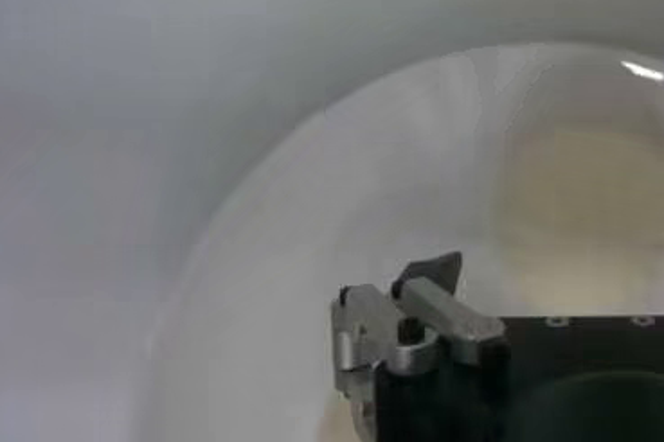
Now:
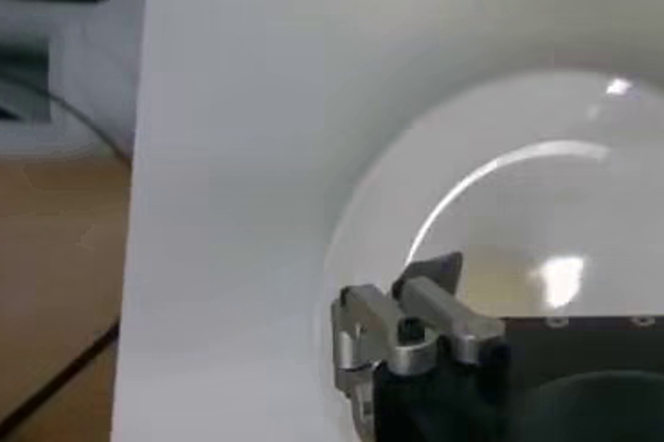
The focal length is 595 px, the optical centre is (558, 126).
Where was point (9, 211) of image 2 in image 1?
out of view
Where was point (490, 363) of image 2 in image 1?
on the gripper
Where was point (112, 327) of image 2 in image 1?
hidden
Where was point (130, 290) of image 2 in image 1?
out of view
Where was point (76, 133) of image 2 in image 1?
out of view
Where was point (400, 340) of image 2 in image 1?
on the gripper
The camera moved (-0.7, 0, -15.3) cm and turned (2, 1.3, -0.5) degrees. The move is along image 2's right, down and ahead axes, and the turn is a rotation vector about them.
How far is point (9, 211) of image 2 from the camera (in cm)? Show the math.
Match in image 1: out of view, so can't triangulate
Estimated depth: about 94.4 cm
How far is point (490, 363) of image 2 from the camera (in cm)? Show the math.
Match in image 1: it moves with the camera, so can't triangulate
Estimated depth: about 14.9 cm
